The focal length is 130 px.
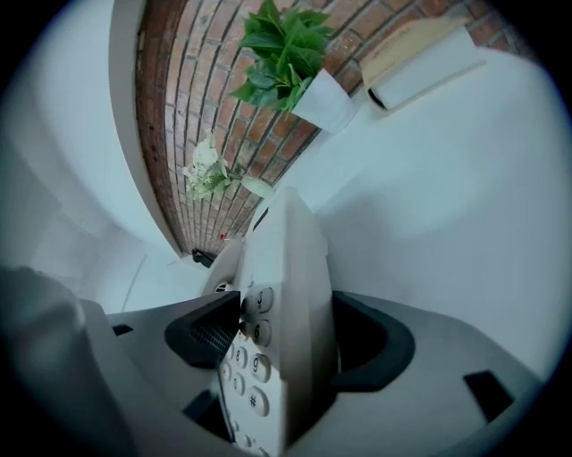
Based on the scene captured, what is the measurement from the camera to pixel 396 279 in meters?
0.070

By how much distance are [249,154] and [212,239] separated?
1.110 metres

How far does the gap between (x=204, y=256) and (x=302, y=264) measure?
2.108 m

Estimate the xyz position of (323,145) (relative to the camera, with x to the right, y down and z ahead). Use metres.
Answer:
(0.086, -0.186, 0.273)

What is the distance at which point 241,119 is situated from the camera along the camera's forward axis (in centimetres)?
34.4

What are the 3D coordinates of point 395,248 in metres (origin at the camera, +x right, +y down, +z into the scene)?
(0.078, 0.015, 0.079)

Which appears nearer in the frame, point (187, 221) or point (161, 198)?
point (161, 198)

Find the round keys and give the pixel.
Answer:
(263, 333)

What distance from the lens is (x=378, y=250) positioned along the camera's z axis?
0.297 ft

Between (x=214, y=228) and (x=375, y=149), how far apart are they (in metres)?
1.156

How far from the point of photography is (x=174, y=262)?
2124 millimetres

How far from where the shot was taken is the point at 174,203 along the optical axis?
0.833 m

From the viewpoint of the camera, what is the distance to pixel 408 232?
0.242 ft

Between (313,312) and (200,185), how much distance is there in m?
0.447

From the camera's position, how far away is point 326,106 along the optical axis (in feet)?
0.631

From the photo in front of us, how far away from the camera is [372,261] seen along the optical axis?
0.092 m

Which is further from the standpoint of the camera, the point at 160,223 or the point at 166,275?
the point at 166,275

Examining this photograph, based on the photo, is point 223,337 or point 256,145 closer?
point 223,337
